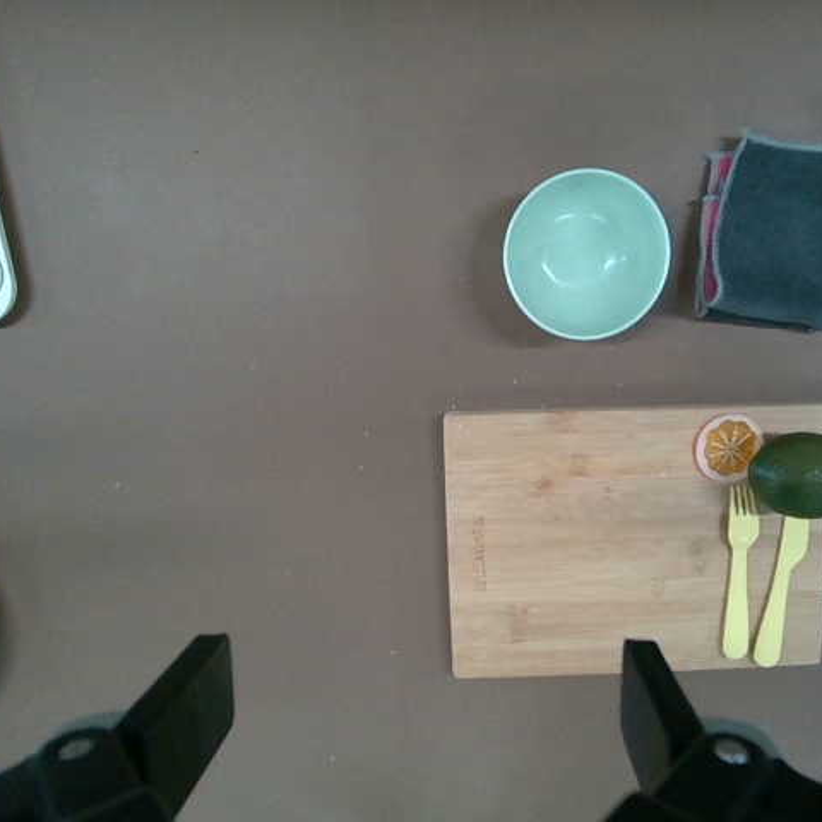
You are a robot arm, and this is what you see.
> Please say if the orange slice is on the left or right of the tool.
right
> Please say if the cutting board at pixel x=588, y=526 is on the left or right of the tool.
right
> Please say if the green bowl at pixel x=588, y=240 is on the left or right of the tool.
right
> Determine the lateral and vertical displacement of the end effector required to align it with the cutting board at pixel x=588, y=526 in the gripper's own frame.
right by 10.8 cm; down by 8.1 cm
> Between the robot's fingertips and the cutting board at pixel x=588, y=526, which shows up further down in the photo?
the robot's fingertips
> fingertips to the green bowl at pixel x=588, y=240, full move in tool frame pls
right by 10.0 cm; up by 15.2 cm; forward by 36.5 cm
